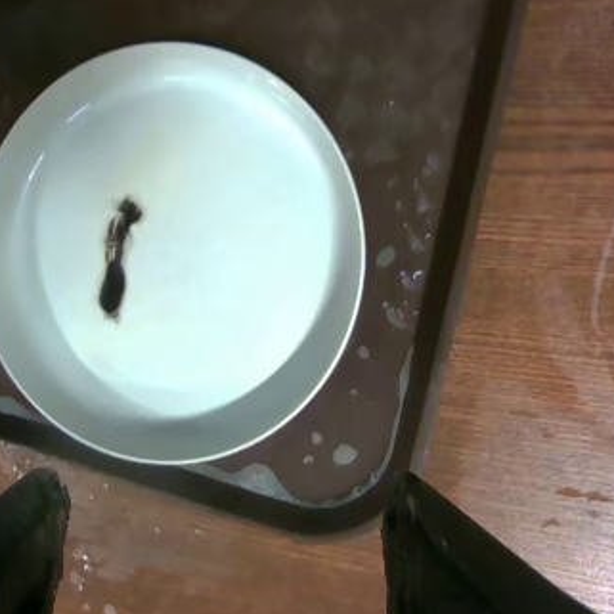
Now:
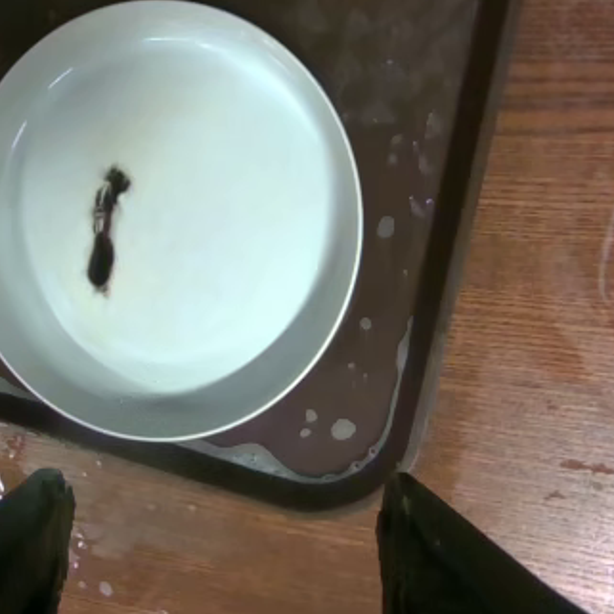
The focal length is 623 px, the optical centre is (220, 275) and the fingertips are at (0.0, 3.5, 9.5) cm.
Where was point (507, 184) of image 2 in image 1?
[503, 220]
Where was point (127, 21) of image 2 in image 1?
[142, 62]
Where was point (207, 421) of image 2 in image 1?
[212, 445]
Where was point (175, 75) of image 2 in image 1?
[187, 114]
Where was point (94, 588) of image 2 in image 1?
[98, 610]
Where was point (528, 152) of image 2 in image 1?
[523, 190]
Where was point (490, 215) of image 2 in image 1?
[487, 249]
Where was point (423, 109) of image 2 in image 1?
[422, 149]
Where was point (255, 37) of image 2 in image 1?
[263, 78]
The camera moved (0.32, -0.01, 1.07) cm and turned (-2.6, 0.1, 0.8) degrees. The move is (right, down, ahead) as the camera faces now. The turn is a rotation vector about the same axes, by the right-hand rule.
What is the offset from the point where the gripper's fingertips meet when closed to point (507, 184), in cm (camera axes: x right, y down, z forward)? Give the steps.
Same point in image 1: (503, 220)
Lens distortion: small
Corrected for the turn = (503, 220) rotated by (2.6, -0.1, -0.8) degrees = (502, 187)
Shift in x = 502 − 507 = -5 px, too small to triangulate
Depth by eye ≈ 24.2 cm
Right of the camera ≈ 11.3 cm
Down from the camera ≈ -3.5 cm
Offset = (right, down, depth) − fingertips = (11.3, -3.5, 24.2) − (0.0, 3.5, 9.5) = (11.3, -7.0, 14.7) cm
If I closed now, would that point be between the fingertips? no
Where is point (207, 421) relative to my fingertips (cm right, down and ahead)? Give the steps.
Same point in image 1: (212, 445)
Lens distortion: small
Corrected for the turn = (212, 445) rotated by (2.6, -0.1, -0.8) degrees = (213, 415)
Shift in x = 213 − 207 = 6 px, too small to triangulate
Depth by eye ≈ 26.9 cm
Right of the camera = (x − centre x) × depth / focal length = (207 − 220) × 26.9 / 623 = -0.6 cm
Down from the camera = (y − centre y) × depth / focal length = (421 − 275) × 26.9 / 623 = 6.3 cm
Offset = (right, down, depth) − fingertips = (-0.6, 6.3, 26.9) − (0.0, 3.5, 9.5) = (-0.6, 2.8, 17.4) cm
If I closed now, would that point be between the fingertips? no
